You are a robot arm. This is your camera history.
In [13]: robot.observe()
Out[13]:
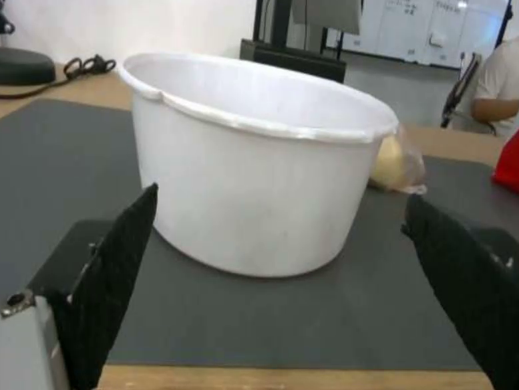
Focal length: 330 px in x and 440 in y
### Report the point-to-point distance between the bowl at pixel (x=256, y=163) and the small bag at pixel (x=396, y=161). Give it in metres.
Around 0.262m

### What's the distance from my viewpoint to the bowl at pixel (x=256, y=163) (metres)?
Around 0.189m

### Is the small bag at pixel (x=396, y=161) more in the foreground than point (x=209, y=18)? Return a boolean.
True

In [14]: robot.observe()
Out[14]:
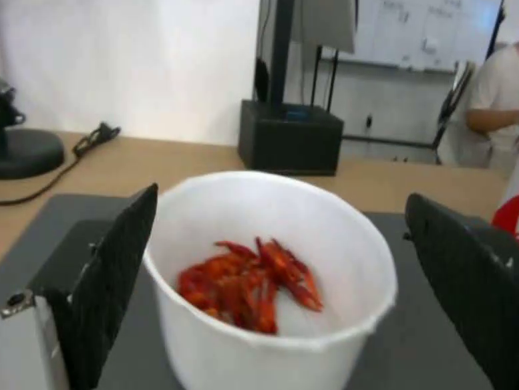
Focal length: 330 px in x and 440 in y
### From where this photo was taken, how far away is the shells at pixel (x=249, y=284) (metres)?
Around 0.342m

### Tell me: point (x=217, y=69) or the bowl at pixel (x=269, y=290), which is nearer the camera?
The bowl at pixel (x=269, y=290)

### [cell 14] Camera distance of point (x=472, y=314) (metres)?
Around 0.088m

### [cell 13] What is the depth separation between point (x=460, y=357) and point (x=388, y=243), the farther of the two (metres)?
Around 0.096m

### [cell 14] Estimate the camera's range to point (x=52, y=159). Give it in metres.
Around 0.566m

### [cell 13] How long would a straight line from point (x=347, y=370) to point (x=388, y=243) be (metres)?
Around 0.141m

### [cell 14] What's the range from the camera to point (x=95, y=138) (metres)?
Around 0.696m

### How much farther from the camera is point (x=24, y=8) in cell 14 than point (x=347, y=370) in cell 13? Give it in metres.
0.451m

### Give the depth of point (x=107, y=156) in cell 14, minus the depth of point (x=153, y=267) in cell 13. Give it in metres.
0.421m

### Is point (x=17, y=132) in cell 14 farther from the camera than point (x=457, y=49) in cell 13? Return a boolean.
False

